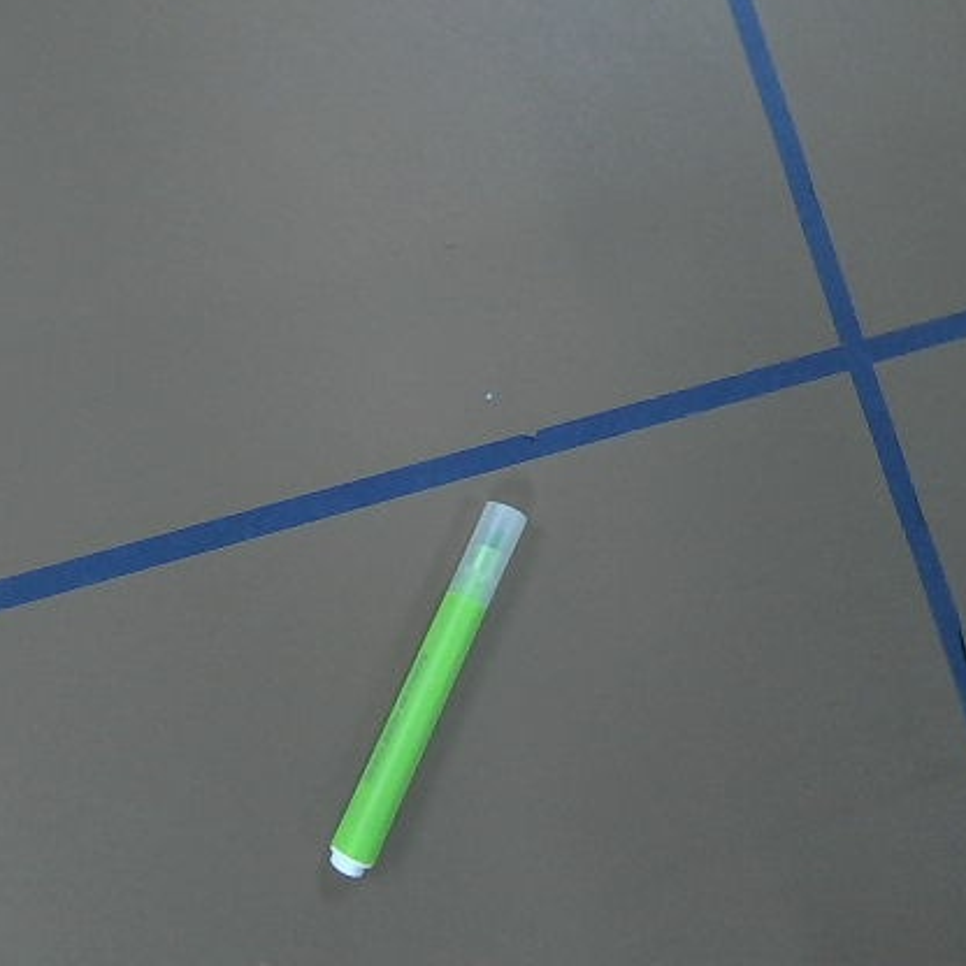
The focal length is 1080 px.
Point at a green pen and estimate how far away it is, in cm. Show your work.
Pixel: (361, 832)
Edge pixels: (344, 871), (511, 506)
Apparent size = √((511 − 344)² + (871 − 506)²) = 401 px
Real size ≈ 13.4 cm
Distance = focal length × real size / apparent size = 1080 × 13.4 / 401 = 36.1 cm
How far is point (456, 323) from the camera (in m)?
0.397
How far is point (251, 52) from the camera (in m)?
0.402
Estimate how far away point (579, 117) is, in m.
0.415
